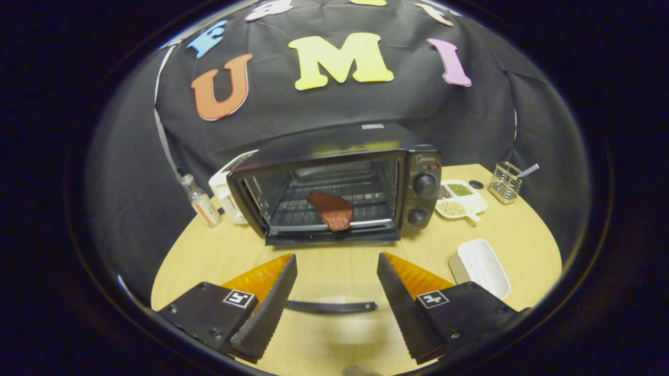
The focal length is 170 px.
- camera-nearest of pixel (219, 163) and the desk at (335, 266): desk at (335, 266)
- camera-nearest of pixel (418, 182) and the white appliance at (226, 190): pixel (418, 182)
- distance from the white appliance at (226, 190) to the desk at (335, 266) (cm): 30
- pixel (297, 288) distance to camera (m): 0.22
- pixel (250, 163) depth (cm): 24
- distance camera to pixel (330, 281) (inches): 9
